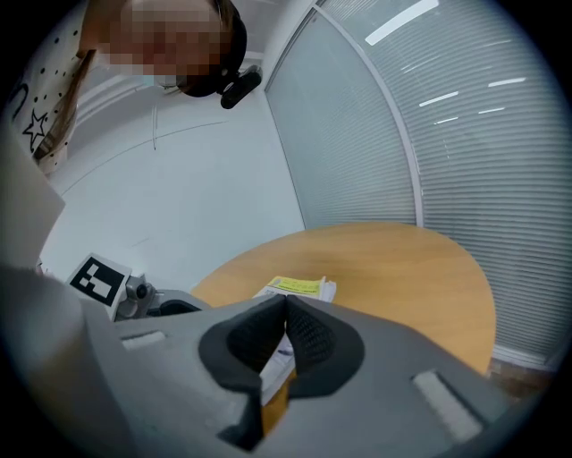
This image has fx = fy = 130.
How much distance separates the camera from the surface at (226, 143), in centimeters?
137.4

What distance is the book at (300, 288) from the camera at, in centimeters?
32.6

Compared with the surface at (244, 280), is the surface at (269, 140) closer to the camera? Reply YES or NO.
NO.

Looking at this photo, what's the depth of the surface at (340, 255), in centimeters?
46.1

